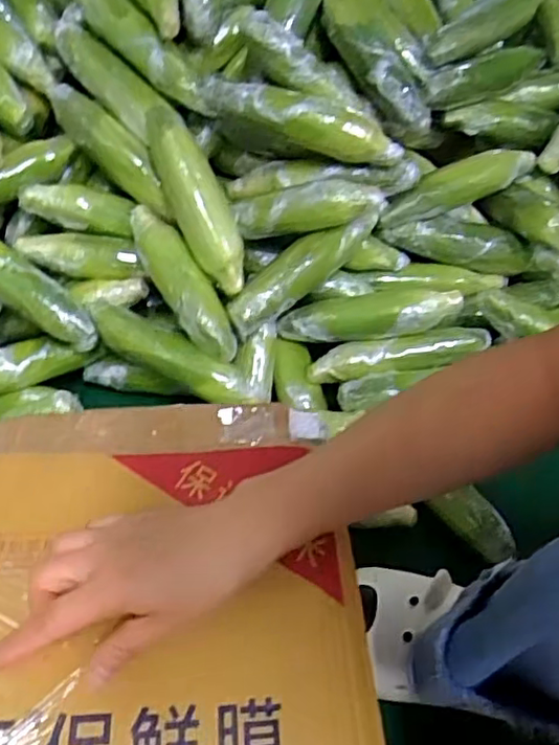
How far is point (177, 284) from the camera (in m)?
0.732
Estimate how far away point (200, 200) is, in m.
0.720
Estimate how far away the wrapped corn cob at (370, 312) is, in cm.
78.9
